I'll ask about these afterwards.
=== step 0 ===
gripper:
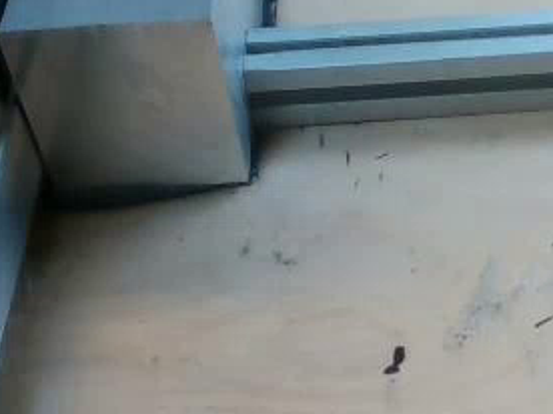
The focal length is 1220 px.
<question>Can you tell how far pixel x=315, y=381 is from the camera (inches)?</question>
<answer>16.7 in.</answer>
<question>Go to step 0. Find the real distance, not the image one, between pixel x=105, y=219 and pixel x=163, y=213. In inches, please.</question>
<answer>0.9 in.</answer>
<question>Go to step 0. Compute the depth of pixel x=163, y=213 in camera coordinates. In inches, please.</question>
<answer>19.6 in.</answer>
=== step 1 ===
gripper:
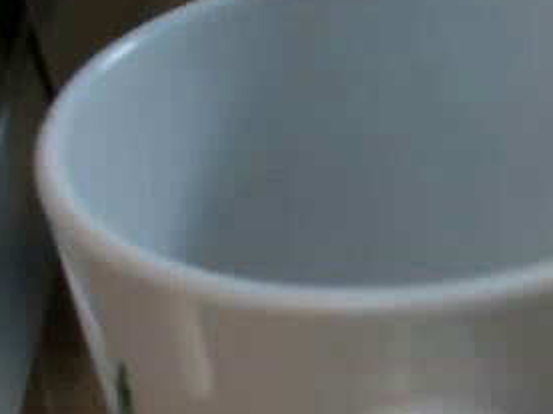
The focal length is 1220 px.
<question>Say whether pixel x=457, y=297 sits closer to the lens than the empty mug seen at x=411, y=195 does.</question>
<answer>Yep.</answer>
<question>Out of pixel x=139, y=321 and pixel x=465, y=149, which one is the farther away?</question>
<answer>Pixel x=465, y=149.</answer>
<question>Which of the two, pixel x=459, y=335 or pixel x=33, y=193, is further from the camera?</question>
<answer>Pixel x=33, y=193.</answer>
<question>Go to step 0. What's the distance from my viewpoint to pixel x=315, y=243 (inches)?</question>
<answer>18.6 in.</answer>
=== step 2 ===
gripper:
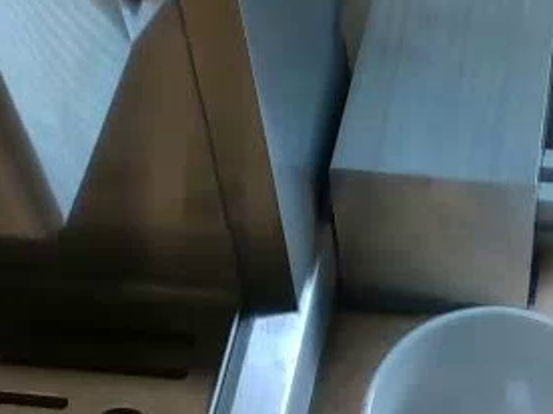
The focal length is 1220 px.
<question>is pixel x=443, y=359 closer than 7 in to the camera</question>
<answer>Nope.</answer>
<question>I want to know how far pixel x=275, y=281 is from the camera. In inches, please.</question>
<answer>17.3 in.</answer>
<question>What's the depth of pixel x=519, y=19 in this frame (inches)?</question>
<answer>19.3 in.</answer>
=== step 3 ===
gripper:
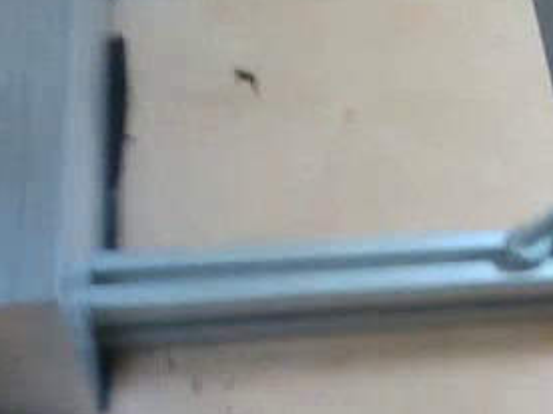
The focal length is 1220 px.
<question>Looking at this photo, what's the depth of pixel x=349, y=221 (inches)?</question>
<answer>22.7 in.</answer>
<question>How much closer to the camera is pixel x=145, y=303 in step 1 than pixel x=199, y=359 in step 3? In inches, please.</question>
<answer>16.1 in.</answer>
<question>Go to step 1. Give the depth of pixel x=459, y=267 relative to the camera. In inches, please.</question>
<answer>7.3 in.</answer>
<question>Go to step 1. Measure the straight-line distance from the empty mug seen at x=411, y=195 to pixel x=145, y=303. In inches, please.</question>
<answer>2.8 in.</answer>
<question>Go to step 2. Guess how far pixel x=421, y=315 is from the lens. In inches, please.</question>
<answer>19.8 in.</answer>
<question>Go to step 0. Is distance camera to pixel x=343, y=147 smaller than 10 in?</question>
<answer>Nope.</answer>
